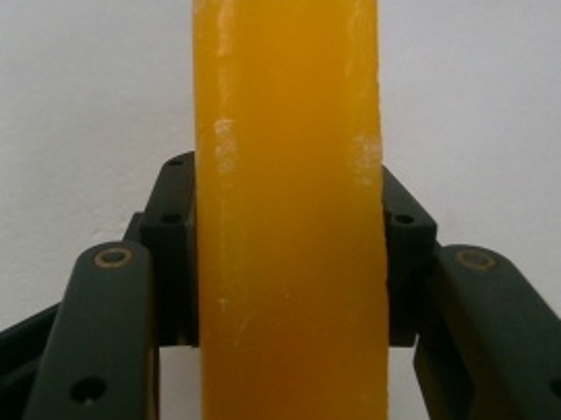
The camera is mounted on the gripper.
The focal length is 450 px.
Query: Camera distance of the spot at pixel (x=21, y=323)?
Result: 0.068 m
Query: Camera distance of the spot at pixel (x=369, y=56)?
Result: 0.081 m
Query: Camera distance of the spot at pixel (x=17, y=234)?
Result: 0.139 m
Query: Camera distance of the soap bar at pixel (x=288, y=222)?
Result: 0.078 m
Query: Camera distance of the spot at pixel (x=278, y=154)?
Result: 0.078 m
Query: Camera distance of the spot at pixel (x=526, y=137)?
Result: 0.161 m
Query: how far away is the spot at pixel (x=181, y=412) from the camera in this shot
Result: 0.139 m
